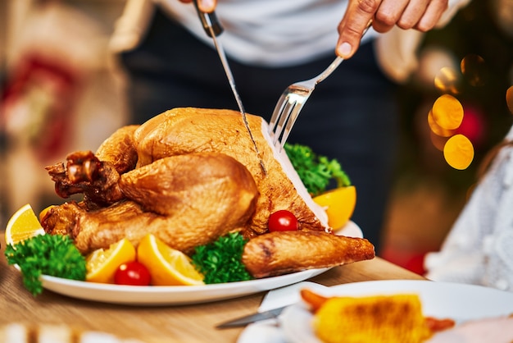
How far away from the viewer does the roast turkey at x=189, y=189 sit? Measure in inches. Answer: approximately 34.4 inches
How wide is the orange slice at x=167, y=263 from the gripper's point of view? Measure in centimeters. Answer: approximately 3.6 centimeters
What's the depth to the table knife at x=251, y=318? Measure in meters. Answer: approximately 0.824 meters
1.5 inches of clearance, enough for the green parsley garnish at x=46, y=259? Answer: no
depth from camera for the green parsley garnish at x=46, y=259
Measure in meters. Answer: approximately 0.851 meters
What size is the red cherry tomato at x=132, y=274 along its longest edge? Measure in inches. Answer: approximately 1.2 inches
